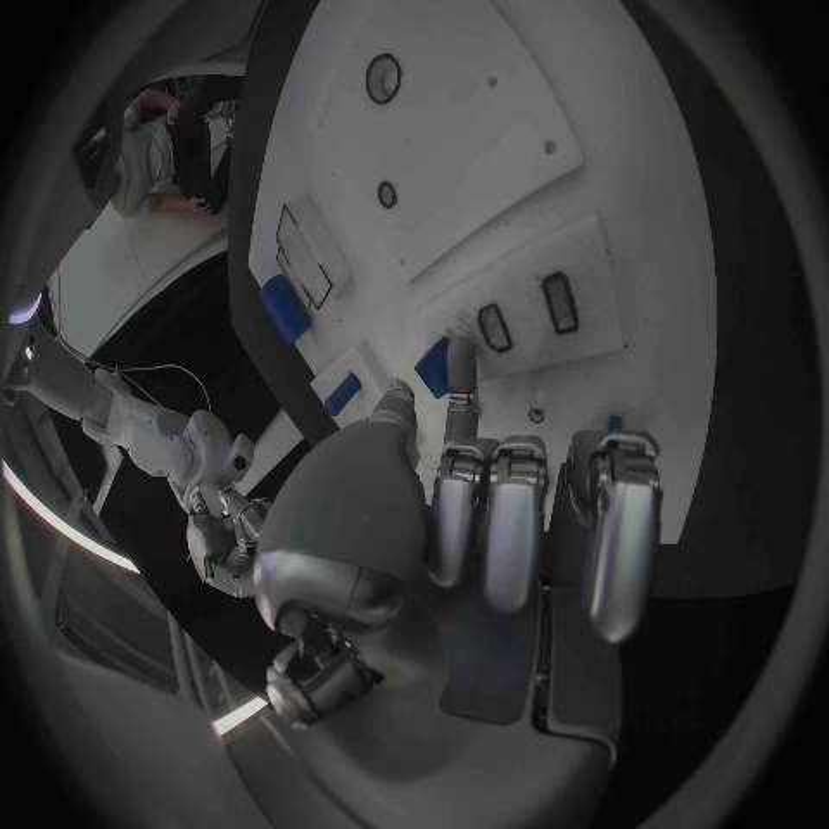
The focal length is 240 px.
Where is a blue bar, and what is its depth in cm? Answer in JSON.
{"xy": [349, 387], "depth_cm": 21.0}
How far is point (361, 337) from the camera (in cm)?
19.8
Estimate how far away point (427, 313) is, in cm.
13.4
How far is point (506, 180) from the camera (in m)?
0.071
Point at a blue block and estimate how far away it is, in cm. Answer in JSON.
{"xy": [277, 294], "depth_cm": 19.8}
